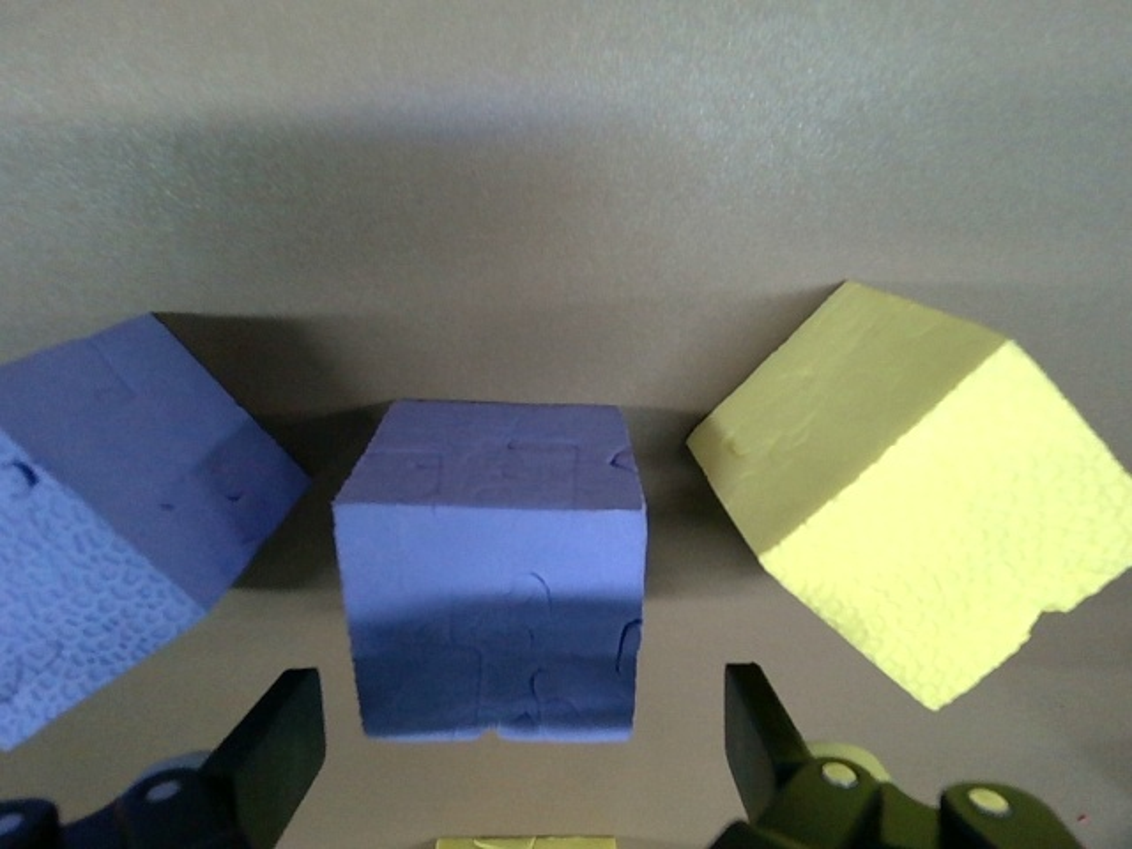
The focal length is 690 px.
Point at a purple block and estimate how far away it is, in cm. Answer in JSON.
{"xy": [494, 566], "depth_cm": 13.2}
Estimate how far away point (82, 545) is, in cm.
12.6
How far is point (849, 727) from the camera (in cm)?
22.6
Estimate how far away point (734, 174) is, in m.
0.16
